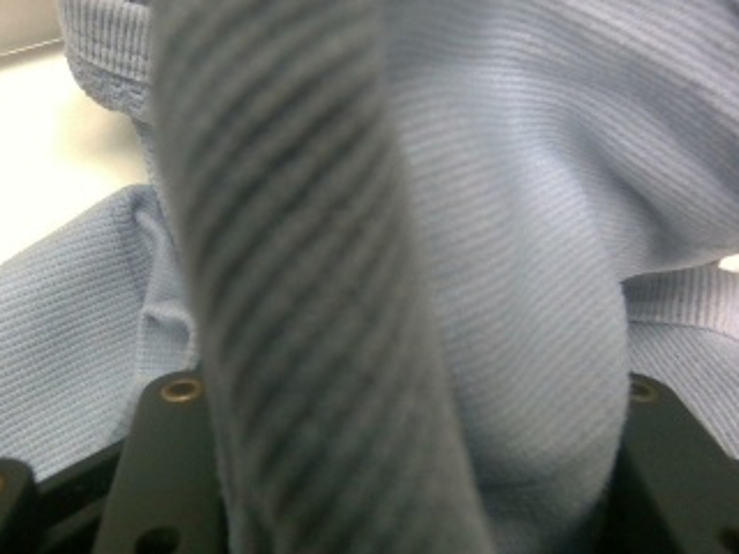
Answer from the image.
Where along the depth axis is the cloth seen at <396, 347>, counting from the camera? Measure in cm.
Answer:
Roughly 4.0 centimetres.
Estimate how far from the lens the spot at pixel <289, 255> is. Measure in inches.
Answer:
Roughly 1.5 inches.
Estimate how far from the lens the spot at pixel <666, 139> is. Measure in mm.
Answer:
Roughly 66 millimetres.
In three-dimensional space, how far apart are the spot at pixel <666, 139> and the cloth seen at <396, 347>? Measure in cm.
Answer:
Roughly 4.9 centimetres.
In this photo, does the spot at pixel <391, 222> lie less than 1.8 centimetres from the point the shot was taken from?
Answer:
No.
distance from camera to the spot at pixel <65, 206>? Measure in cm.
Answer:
Roughly 10.9 centimetres.
